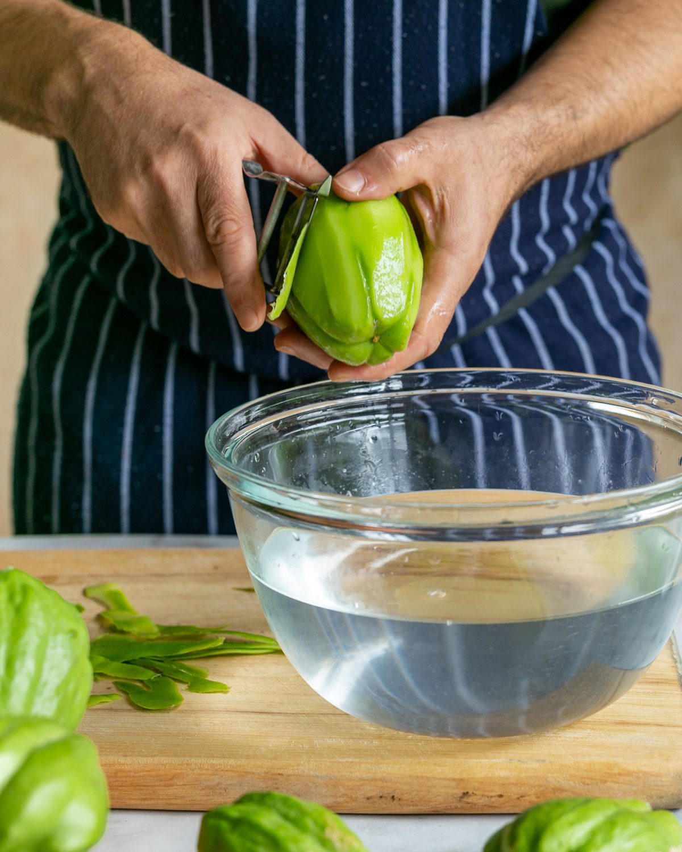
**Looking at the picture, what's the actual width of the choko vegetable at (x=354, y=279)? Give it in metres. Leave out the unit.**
0.084

